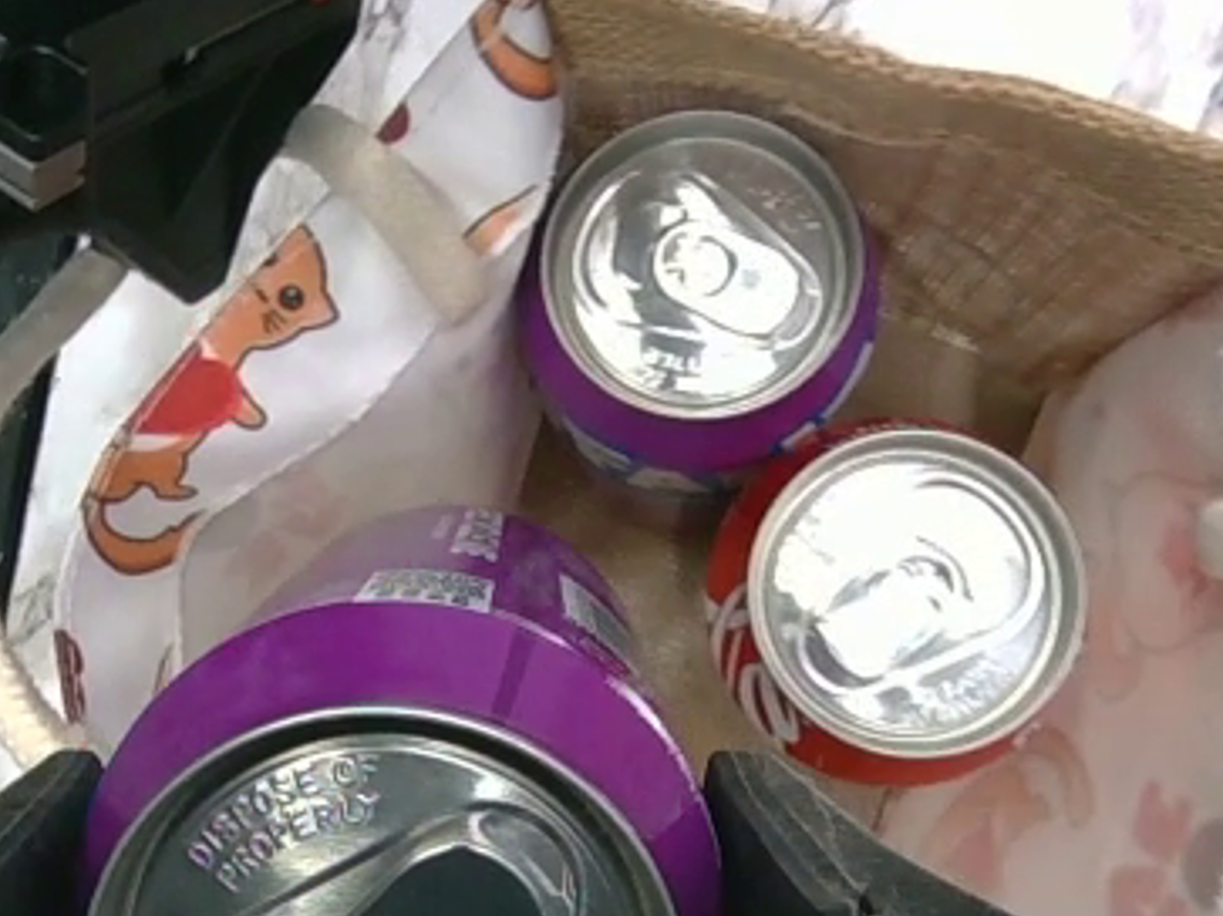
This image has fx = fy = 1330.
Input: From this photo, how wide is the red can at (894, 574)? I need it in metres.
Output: Roughly 0.060 metres.
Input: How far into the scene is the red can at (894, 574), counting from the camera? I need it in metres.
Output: 0.215 metres, roughly.
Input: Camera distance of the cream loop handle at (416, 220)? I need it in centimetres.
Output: It's roughly 20.6 centimetres from the lens.
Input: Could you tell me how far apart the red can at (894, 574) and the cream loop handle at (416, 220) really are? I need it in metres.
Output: Approximately 0.095 metres.
